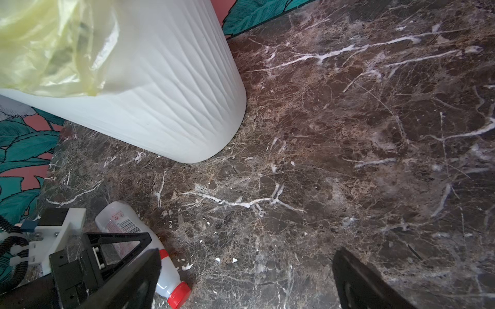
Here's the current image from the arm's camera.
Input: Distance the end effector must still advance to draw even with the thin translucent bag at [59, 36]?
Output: roughly 62 mm
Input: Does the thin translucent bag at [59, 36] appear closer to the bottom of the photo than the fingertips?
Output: no
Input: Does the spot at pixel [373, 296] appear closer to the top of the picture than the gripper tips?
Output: no
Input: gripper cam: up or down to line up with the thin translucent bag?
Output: up
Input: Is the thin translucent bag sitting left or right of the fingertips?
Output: left
